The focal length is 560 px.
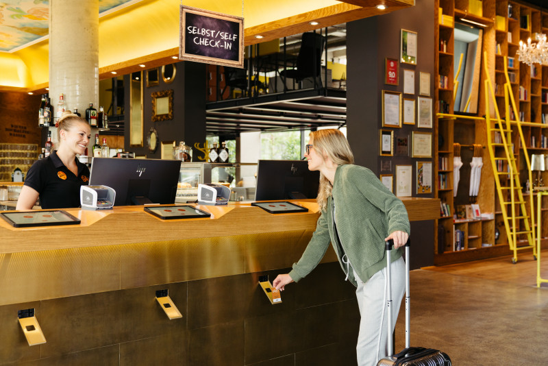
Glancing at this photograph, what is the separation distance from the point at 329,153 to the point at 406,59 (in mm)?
4999

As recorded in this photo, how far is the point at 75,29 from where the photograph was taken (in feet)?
18.1

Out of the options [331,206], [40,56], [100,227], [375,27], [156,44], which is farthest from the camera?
[40,56]

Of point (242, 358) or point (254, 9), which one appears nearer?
point (242, 358)

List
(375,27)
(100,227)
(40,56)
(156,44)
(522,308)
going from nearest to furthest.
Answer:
(100,227)
(522,308)
(375,27)
(156,44)
(40,56)

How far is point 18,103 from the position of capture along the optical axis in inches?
523

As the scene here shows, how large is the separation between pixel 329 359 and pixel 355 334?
252 millimetres

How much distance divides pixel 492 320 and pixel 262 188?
279cm

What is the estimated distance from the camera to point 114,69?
29.8 ft

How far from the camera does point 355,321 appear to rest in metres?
3.43

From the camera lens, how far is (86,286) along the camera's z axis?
92.1 inches

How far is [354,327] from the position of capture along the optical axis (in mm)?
3426

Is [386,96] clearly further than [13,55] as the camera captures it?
No

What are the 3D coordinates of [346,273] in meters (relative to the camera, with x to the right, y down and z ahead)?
(0.36, 0.45, 2.75)

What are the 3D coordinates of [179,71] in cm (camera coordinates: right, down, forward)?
(-172, -202, 1010)

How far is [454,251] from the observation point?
26.1 ft

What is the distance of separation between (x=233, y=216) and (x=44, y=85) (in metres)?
10.3

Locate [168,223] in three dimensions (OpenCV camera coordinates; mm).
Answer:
(-468, 180, 2457)

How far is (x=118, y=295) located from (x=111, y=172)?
2.23ft

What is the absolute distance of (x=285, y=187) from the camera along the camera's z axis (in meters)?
3.52

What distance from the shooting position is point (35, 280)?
2193 millimetres

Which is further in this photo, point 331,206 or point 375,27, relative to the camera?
point 375,27

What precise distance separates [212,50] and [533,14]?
7140 millimetres
